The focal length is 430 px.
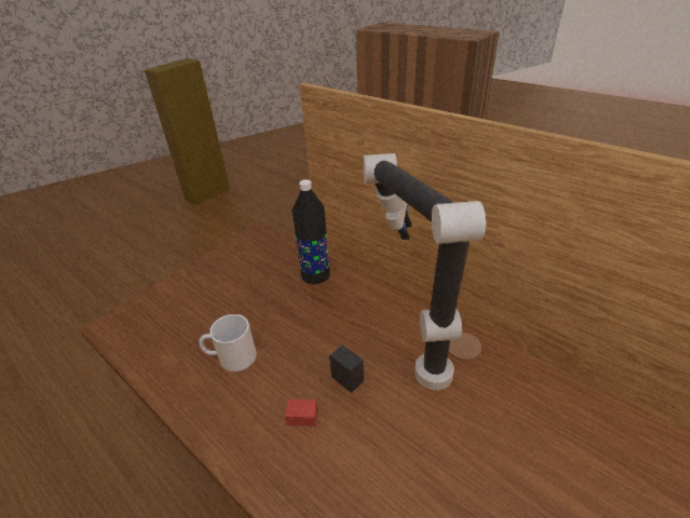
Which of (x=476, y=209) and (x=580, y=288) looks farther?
(x=580, y=288)

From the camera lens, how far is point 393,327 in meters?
1.12

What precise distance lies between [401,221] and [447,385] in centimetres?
40.6

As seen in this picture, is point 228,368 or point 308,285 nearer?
point 228,368

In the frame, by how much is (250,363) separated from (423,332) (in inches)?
16.99

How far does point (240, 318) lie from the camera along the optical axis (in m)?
1.04

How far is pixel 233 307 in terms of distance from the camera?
1.21 m

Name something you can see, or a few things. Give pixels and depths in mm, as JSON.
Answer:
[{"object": "coaster", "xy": [466, 347], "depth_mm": 1059}, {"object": "block", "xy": [301, 412], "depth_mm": 897}, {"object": "box", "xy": [347, 368], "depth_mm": 928}, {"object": "mug", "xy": [232, 351], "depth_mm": 989}]

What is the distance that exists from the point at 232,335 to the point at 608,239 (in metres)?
0.95

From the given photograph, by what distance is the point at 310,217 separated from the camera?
1.13 meters

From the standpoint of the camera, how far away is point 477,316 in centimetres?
147.9

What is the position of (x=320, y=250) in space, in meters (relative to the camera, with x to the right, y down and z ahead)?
(-0.072, -0.024, 1.205)

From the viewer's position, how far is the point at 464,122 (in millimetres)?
1159

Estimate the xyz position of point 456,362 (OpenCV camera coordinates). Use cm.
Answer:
(26.0, 24.5, 103.0)

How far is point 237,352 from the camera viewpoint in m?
1.00

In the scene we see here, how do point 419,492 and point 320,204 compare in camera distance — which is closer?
point 419,492

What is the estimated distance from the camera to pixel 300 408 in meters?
0.90

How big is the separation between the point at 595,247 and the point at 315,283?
738 millimetres
